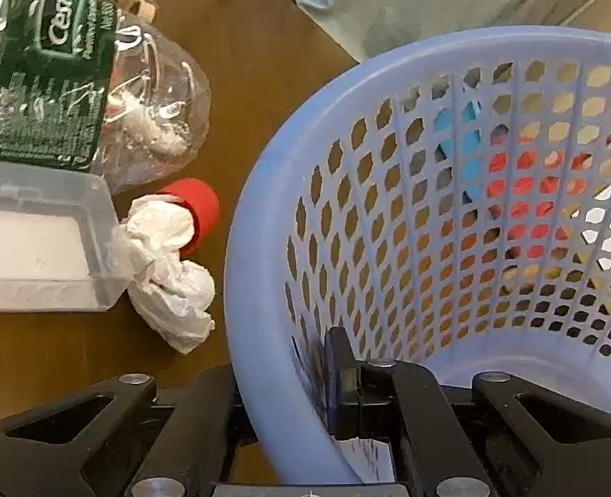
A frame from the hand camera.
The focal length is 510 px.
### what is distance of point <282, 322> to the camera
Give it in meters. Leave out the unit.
0.100

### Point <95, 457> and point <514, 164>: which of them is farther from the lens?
point <514, 164>

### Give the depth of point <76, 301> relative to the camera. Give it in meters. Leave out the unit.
0.191

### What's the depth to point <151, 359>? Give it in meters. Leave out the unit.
0.207

